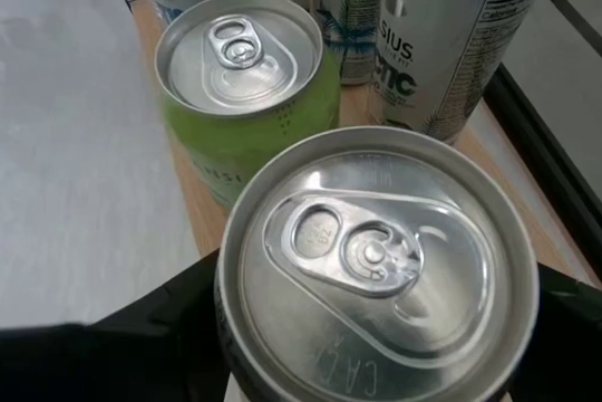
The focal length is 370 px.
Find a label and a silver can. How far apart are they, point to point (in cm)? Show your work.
Label: pixel (347, 17), depth ≈ 21.6 cm
Silver can: pixel (433, 73), depth ≈ 15.5 cm
Offset across the image ≈ 6.4 cm
Depth offset = 21.6 − 15.5 = 6.1 cm
Total distance = √(offset across the image² + depth offset²) = √(6.4² + 6.1²) = 8.8 cm
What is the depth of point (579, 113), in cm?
108.7
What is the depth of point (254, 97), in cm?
11.0
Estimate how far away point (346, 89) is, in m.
0.266
